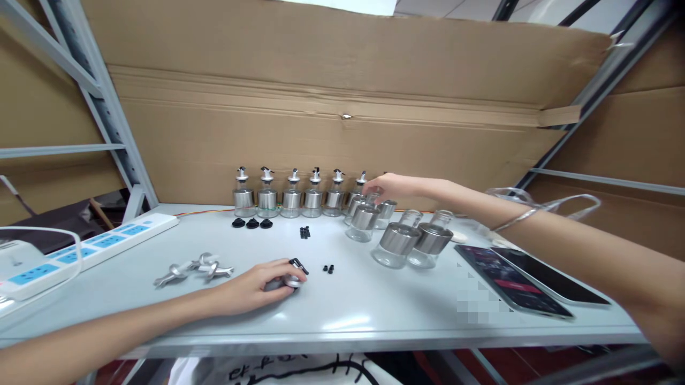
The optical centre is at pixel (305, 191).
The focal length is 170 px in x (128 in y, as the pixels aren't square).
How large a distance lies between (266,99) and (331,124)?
0.176 meters

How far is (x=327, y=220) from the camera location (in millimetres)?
495

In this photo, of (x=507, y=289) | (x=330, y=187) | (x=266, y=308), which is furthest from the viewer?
(x=330, y=187)

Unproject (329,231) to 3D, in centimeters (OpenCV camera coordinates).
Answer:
(6.1, 13.6, 42.9)

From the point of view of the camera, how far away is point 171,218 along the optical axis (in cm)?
40.6

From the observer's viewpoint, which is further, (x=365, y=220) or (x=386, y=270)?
(x=365, y=220)

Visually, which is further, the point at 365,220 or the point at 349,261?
the point at 365,220

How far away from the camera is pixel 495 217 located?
204 millimetres

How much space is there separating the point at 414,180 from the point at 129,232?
1.847ft

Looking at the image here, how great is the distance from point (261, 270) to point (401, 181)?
0.940 ft

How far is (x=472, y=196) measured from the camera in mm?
223

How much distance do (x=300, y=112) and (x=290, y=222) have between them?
381 millimetres

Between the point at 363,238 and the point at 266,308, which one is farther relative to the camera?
the point at 363,238

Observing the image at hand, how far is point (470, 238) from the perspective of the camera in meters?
0.435

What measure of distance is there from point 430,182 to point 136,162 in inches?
26.50

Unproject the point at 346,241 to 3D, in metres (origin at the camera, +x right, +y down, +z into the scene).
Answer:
(0.096, 0.155, 0.396)

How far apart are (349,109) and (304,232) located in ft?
1.394

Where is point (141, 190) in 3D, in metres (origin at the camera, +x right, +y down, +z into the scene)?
(-0.469, -0.003, 0.481)

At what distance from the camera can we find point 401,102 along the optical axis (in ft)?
1.373

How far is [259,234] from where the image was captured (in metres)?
0.405

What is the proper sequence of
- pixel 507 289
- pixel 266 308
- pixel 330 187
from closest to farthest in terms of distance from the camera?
pixel 266 308, pixel 507 289, pixel 330 187

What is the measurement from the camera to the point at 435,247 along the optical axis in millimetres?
326

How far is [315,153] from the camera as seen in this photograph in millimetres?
484
